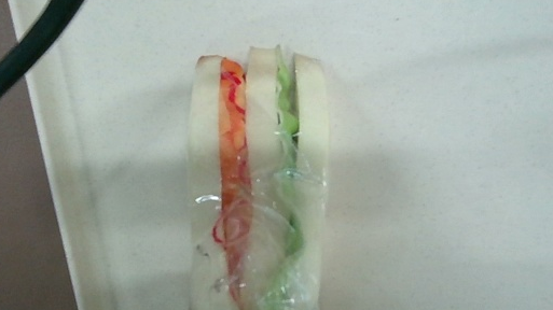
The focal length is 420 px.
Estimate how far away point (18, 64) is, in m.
0.172
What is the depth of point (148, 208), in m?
0.193
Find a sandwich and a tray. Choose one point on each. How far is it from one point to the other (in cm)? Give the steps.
Sandwich: pixel (258, 223), depth: about 12.4 cm
Tray: pixel (491, 115), depth: about 17.2 cm
Gap across the image: about 9.9 cm
Depth gap = 17.2 - 12.4 = 4.8 cm
Straight-line distance = sqrt(gap across the image^2 + depth gap^2) = sqrt(9.9^2 + 4.8^2) = 11.0 cm
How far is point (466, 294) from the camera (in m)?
0.188
